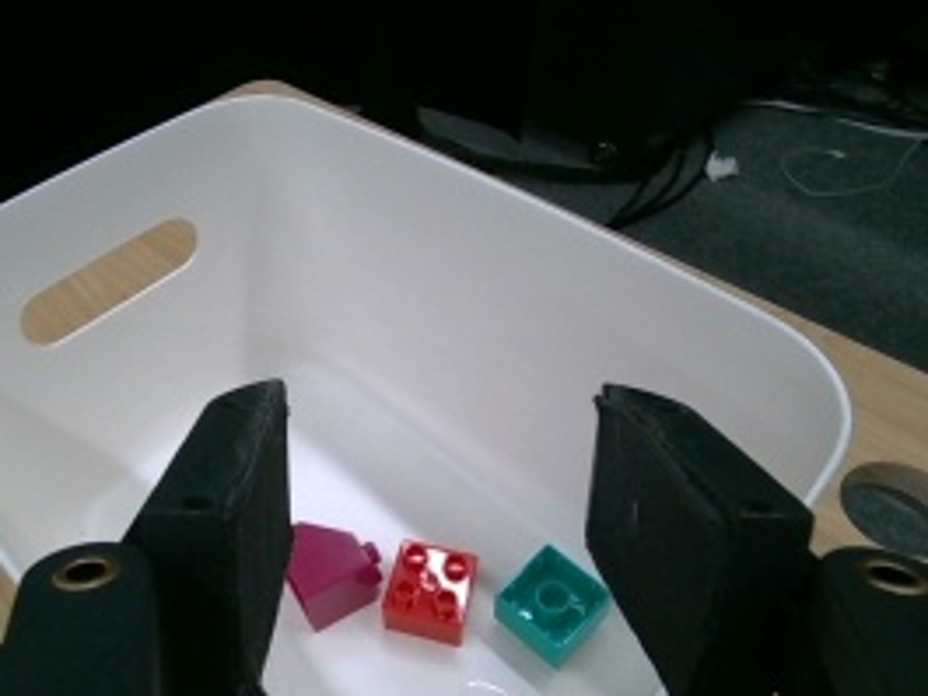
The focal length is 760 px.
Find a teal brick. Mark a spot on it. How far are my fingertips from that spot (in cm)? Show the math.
Where the fingertips would meet: at (439, 477), depth ≈ 11.2 cm
Teal brick: at (551, 606), depth ≈ 29.3 cm
Ahead = object depth - fingertip depth = 29.3 - 11.2 = 18.1 cm
Right of the fingertips ≈ 5.8 cm
Down from the fingertips ≈ 6.3 cm
Distance = √(ahead² + right² + down²) = √(18.1² + 5.8² + 6.3²) = 20.0 cm
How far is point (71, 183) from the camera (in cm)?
28.2
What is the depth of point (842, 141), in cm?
165.3
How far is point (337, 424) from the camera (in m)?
0.376
